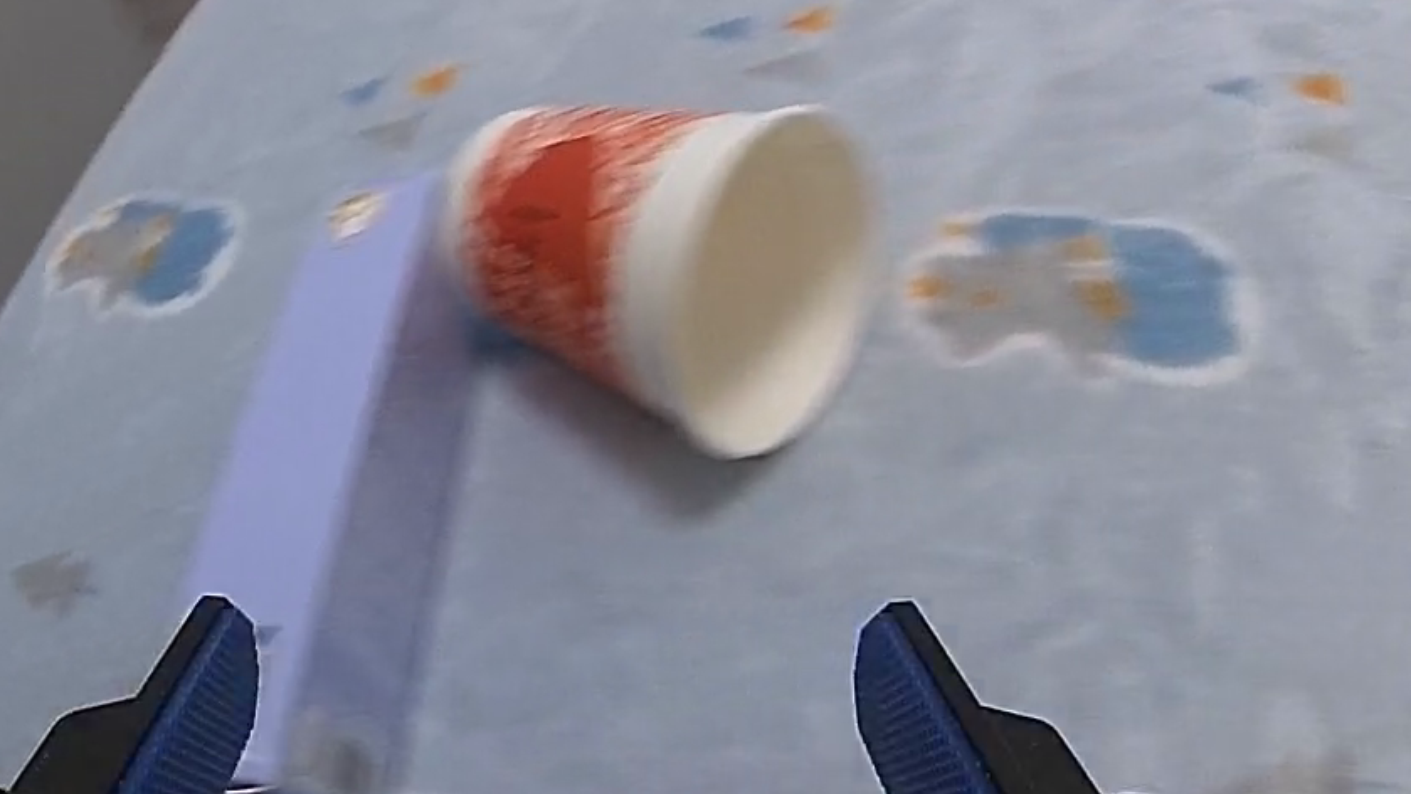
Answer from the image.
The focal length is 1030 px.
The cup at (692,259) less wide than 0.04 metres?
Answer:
no
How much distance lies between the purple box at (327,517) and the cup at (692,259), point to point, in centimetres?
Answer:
8.1 centimetres
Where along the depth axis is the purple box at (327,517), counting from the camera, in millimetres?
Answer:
186 millimetres
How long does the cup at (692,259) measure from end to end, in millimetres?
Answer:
92 millimetres
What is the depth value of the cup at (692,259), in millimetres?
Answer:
181 millimetres
